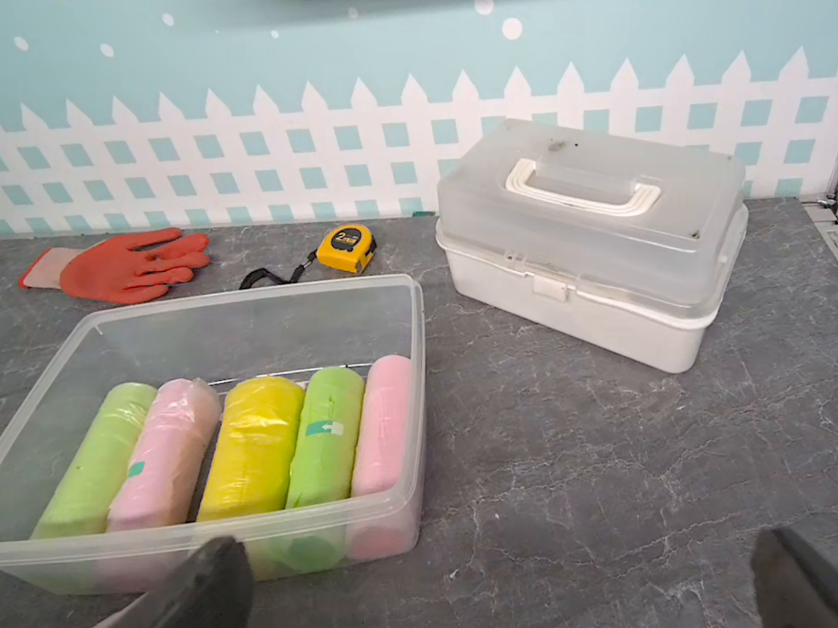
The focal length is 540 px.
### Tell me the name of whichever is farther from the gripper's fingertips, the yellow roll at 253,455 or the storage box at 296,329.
storage box

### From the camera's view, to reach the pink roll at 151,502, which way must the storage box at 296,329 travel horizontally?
left

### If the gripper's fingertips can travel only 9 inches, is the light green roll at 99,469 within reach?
no

